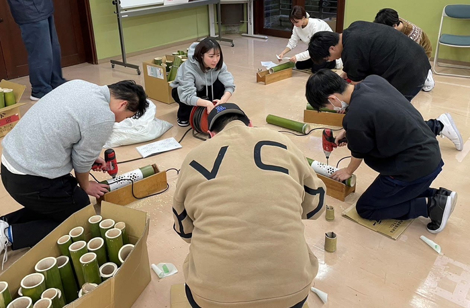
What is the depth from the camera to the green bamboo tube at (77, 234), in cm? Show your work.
Opposite edges: (68, 234), (84, 234)
True size parallel to the image plane ≈ 6.7 cm
Size in pixels = 84 − 68 = 16 px
Focal length ≈ 410 px
Depth = focal length × true size / size in pixels = 410 × 6.7 / 16 = 171.7 cm
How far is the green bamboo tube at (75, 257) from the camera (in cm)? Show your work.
Opposite edges: (73, 242), (84, 283)
True size parallel to the image plane ≈ 16.8 cm
Size in pixels = √((84 − 73)² + (283 − 242)²) = 42 px
Depth = focal length × true size / size in pixels = 410 × 16.8 / 42 = 164.0 cm
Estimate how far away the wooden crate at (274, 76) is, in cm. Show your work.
Opposite edges: (256, 78), (292, 75)
True size parallel to the image plane ≈ 39.6 cm
Size in pixels = √((292 − 256)² + (78 − 75)²) = 36 px
Depth = focal length × true size / size in pixels = 410 × 39.6 / 36 = 451.0 cm
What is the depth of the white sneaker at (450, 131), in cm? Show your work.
Opposite edges: (441, 114), (460, 150)
True size parallel to the image plane ≈ 29.5 cm
Size in pixels = √((460 − 441)² + (150 − 114)²) = 41 px
Depth = focal length × true size / size in pixels = 410 × 29.5 / 41 = 295.0 cm
